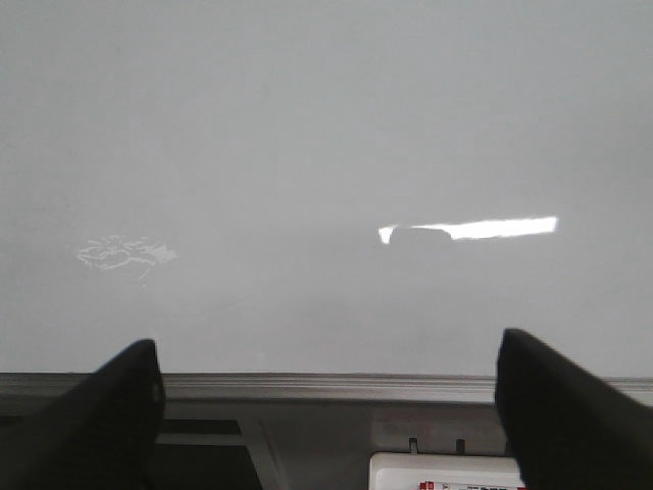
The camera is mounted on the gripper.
How far must I push the gripper forward so the fingertips line up with the whiteboard at (327, 153)?
=> Approx. 24.5 centimeters.
